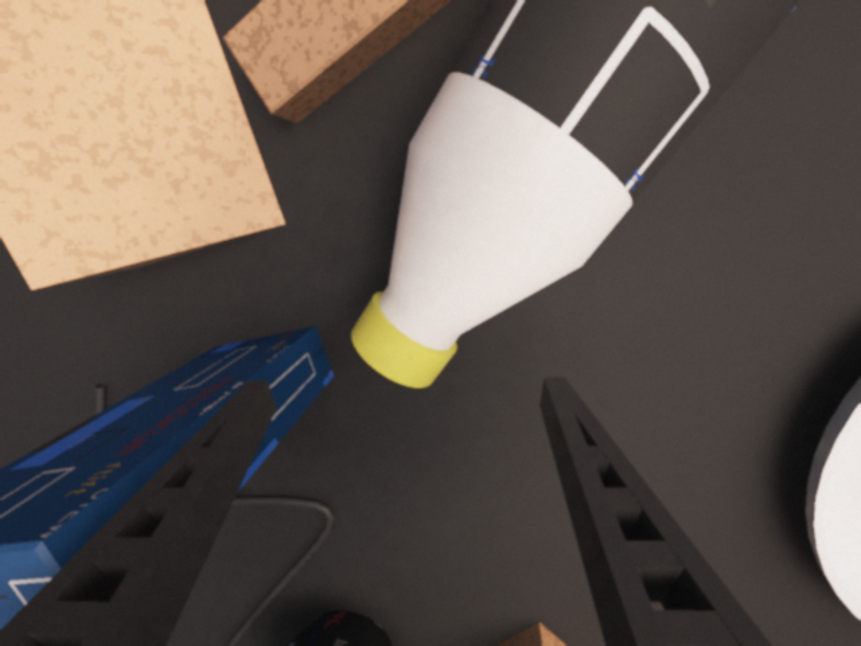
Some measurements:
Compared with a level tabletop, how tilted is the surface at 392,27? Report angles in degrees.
~90 deg
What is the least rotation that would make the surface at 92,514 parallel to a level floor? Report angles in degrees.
~90 deg
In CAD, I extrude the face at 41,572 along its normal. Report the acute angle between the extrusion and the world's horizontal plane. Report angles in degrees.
~89 deg
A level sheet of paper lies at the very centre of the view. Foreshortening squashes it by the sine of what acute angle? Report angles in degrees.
~70 deg
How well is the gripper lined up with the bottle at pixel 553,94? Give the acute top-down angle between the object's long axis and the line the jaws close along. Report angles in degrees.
~55 deg
